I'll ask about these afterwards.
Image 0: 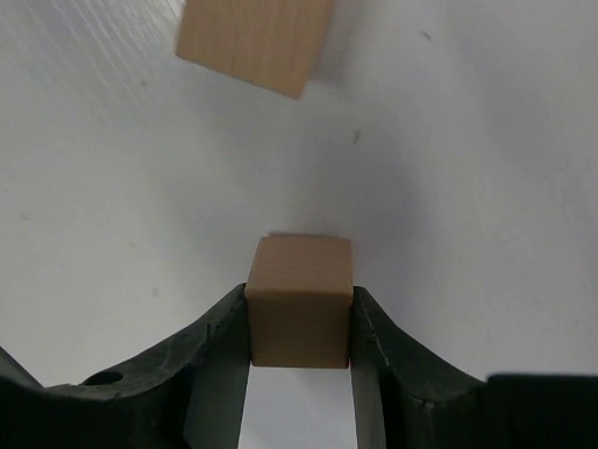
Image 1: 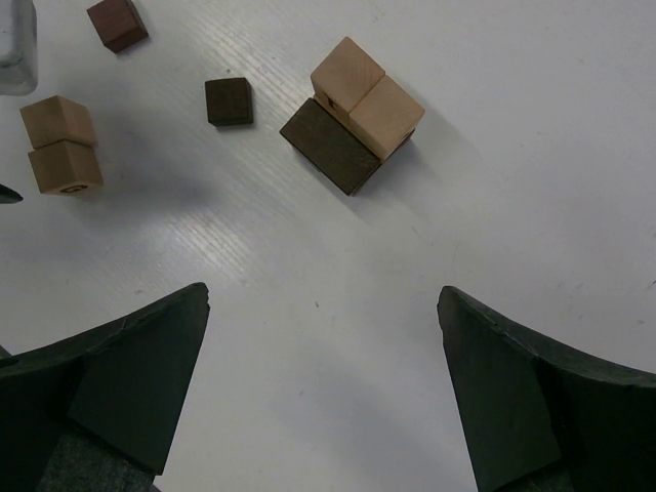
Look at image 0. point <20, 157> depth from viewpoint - 0.149 meters.
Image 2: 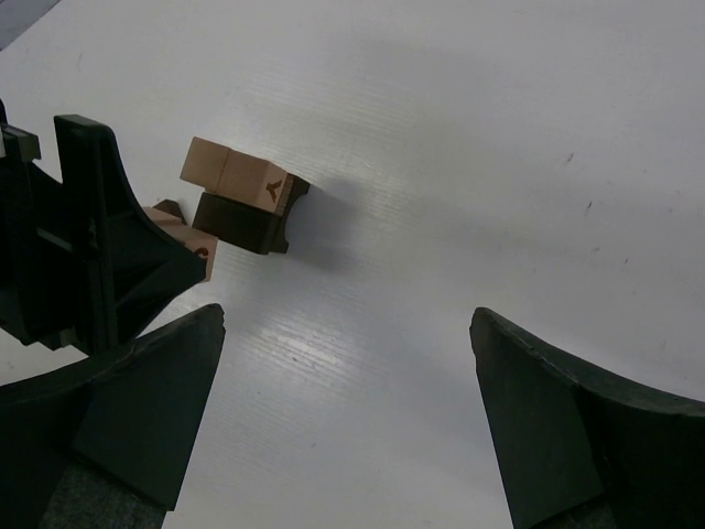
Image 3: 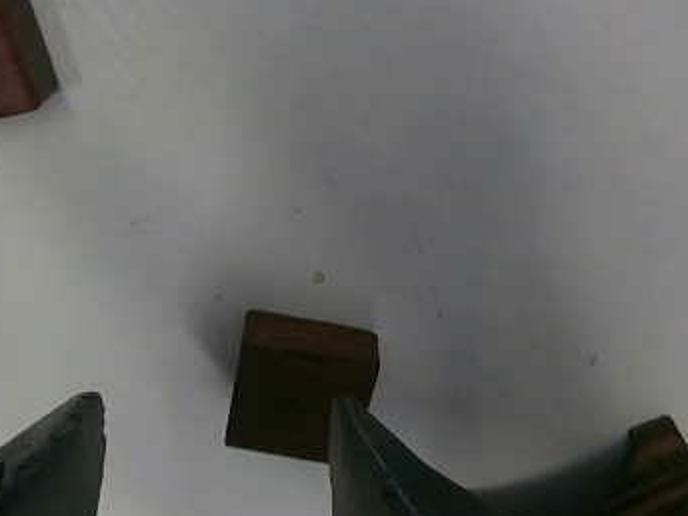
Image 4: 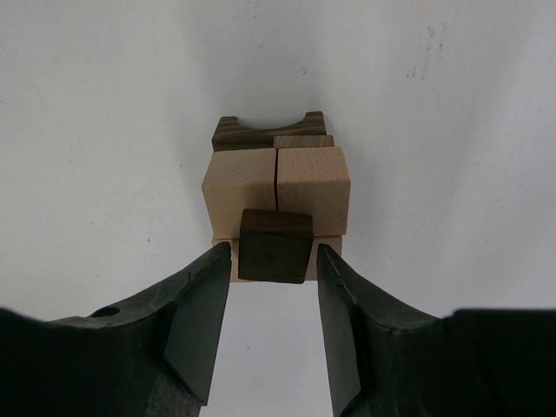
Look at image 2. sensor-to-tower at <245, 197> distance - 0.274 meters.
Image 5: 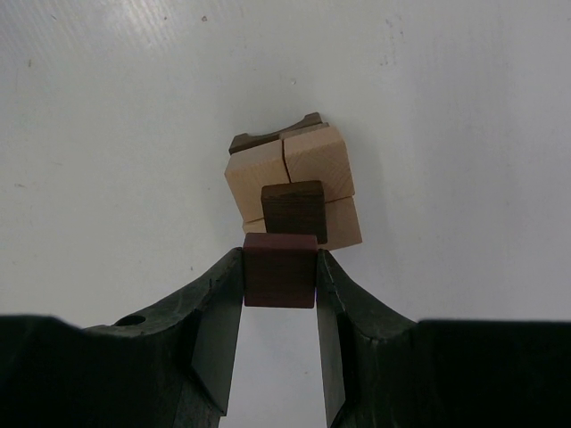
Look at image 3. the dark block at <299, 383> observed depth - 0.167 meters.
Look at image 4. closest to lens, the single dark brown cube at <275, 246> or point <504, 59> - The single dark brown cube at <275, 246>.
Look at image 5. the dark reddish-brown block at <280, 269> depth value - 0.142 meters.
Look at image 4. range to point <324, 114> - 0.197 meters.
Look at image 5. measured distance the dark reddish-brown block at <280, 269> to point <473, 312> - 0.259 meters.
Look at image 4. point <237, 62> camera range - 0.180 meters.
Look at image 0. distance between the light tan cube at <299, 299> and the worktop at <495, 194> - 0.070 meters.
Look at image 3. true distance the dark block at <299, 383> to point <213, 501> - 0.057 meters.
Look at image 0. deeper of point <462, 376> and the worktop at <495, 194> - The worktop at <495, 194>.
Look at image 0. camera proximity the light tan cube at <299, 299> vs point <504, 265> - The light tan cube at <299, 299>.
